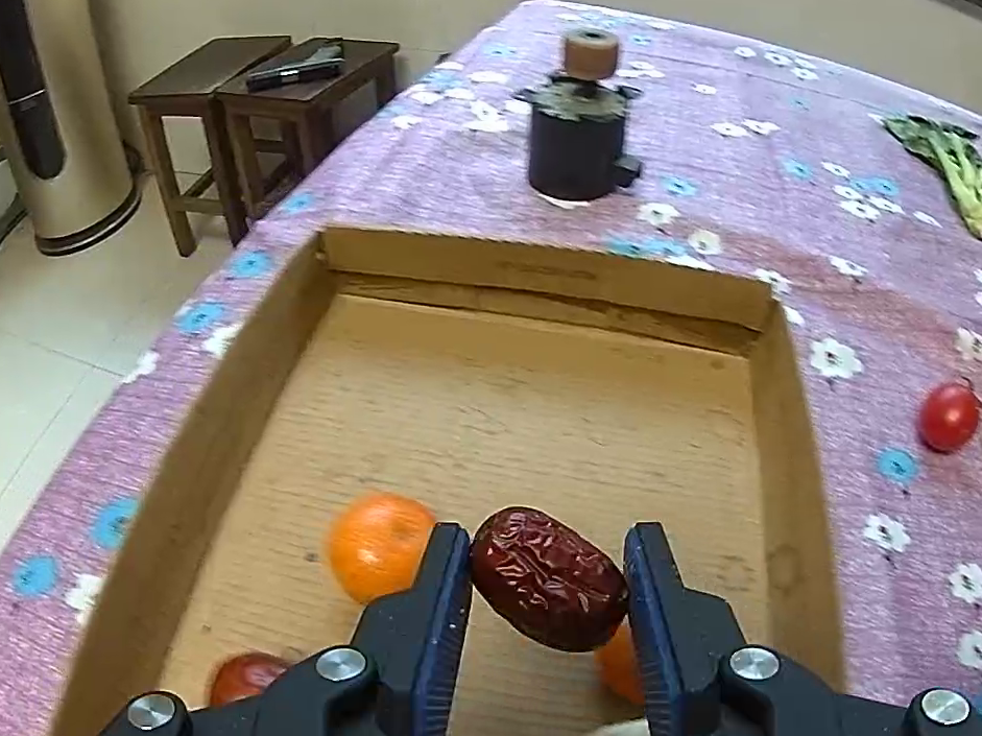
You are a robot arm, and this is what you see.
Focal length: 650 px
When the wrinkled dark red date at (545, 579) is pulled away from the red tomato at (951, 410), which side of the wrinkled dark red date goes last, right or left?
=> right
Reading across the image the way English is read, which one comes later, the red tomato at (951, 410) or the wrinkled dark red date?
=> the red tomato
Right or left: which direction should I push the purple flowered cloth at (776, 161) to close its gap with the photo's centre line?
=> left
